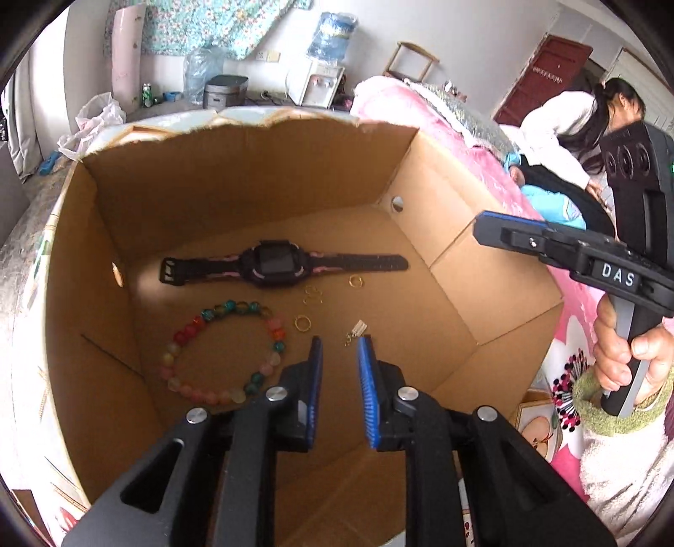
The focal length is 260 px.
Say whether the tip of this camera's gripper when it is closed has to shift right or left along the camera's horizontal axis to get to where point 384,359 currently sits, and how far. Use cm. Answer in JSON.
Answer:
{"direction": "right", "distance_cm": 3.9}

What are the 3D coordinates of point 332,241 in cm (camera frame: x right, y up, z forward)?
(-0.5, 4.1, 24.6)

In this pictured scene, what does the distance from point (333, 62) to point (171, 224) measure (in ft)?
5.44

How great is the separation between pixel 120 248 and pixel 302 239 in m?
0.16

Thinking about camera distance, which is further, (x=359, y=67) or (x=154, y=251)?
(x=359, y=67)

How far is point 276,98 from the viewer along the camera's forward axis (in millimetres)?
1404

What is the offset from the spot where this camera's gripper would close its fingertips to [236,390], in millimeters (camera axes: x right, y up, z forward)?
(-69, -37, 26)

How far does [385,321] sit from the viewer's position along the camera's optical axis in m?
0.23

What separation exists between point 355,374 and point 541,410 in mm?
258

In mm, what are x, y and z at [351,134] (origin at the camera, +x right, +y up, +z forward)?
(12, 125, 192)

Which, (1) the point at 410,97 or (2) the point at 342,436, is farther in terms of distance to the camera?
(1) the point at 410,97

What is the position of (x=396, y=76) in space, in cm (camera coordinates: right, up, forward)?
(42.4, 150.7, 140.7)

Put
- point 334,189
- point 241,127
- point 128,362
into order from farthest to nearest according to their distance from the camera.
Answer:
point 334,189
point 241,127
point 128,362

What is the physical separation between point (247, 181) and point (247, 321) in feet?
0.34

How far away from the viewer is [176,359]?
0.15 metres

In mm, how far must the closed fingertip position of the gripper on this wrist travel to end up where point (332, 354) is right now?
69

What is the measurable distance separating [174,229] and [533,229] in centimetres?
24.6

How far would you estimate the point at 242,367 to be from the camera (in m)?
0.17

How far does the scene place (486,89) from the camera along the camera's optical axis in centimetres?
168.6

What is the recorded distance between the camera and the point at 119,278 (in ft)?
0.47

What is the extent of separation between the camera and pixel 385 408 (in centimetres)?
7.6

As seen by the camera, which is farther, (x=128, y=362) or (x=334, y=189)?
(x=334, y=189)

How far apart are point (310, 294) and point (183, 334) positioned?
107mm

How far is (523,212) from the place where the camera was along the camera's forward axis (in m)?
0.43

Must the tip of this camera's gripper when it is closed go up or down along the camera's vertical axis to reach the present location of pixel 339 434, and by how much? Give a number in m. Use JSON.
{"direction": "down", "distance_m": 0.075}

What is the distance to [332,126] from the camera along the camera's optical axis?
176 millimetres

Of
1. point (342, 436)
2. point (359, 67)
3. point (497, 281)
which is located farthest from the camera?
point (359, 67)
